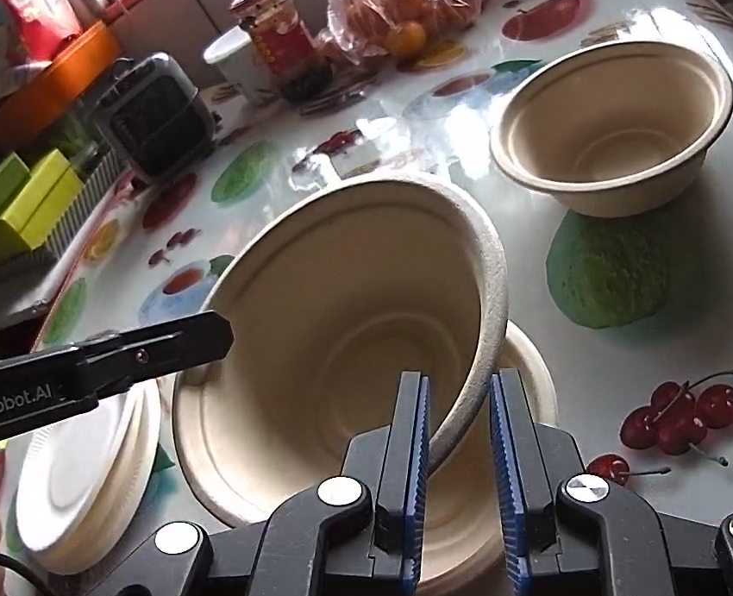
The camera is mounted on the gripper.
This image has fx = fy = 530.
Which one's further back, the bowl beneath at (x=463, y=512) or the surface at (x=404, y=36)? That's the surface at (x=404, y=36).
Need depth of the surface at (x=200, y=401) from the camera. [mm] Estimated at 187 millimetres.
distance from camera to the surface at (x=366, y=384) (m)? I'd estimate 0.207 metres.
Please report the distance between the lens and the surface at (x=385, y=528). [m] 0.080 metres.
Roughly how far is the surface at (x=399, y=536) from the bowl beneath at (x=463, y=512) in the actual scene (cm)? Straight line: 9.6 centimetres.
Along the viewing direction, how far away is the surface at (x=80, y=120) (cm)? Roughly 78.7 centimetres.
